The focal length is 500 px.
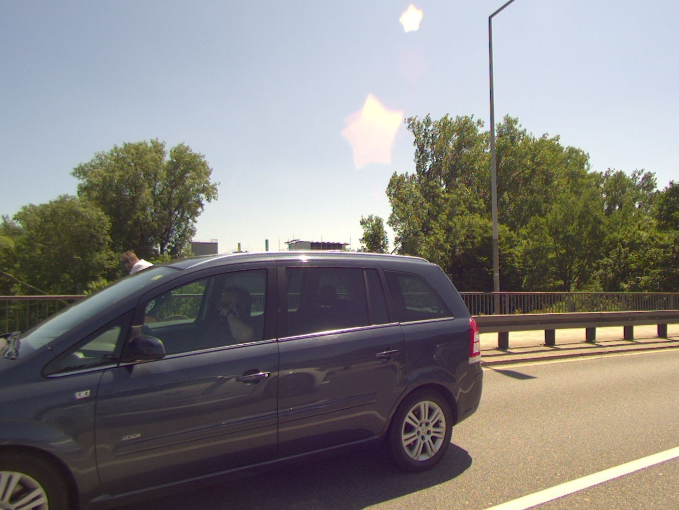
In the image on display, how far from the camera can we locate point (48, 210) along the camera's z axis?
77439 millimetres

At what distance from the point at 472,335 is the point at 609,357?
20.5 feet

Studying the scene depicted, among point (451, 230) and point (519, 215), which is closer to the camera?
point (451, 230)

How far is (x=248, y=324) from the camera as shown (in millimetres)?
4679

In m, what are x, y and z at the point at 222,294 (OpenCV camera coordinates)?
(-0.73, 0.24, 3.14)

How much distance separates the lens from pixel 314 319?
357cm

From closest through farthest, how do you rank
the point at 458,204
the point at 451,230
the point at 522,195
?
the point at 458,204 < the point at 451,230 < the point at 522,195

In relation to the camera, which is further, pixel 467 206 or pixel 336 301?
pixel 467 206

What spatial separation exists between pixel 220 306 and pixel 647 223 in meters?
37.4

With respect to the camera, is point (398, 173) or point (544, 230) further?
point (398, 173)

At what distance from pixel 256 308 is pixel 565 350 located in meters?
7.02

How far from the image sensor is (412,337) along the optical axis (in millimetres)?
3663

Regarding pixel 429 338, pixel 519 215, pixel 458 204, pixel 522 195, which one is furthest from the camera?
pixel 522 195

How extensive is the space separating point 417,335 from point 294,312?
94 cm

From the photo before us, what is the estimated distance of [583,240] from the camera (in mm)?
43483

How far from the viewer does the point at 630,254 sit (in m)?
33.1

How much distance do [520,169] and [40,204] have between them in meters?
72.7

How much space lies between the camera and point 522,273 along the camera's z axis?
1705 inches

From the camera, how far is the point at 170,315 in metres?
2.96

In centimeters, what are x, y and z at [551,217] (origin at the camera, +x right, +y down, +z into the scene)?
(1861, -311, 4343)

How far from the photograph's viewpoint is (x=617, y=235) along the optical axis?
1639 inches

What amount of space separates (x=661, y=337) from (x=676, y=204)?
2606 centimetres

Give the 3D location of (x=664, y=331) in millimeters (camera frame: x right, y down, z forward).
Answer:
(8108, 1835, 12200)
